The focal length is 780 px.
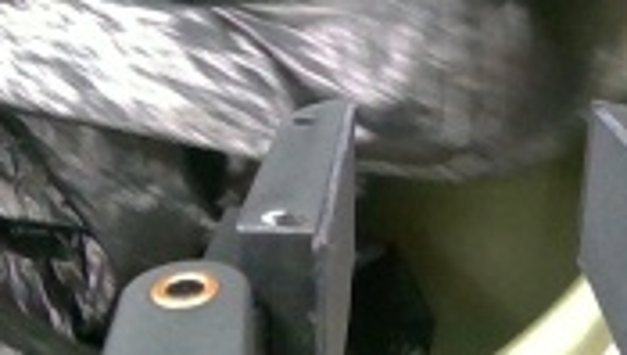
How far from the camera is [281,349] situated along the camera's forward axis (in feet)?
0.25

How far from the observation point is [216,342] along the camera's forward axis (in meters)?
0.06

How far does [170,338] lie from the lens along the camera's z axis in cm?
6.4

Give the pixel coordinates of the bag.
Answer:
(173, 51)

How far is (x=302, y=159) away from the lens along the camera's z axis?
3.44 inches
